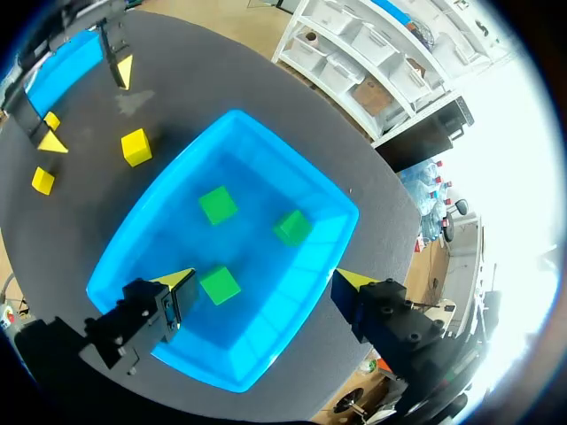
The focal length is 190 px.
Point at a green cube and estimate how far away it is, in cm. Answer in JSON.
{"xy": [219, 207], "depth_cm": 17.3}
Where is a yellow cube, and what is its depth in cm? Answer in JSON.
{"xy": [136, 150], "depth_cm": 16.2}
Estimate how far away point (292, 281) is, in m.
0.186
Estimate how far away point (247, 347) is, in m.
0.154
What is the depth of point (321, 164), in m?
0.264
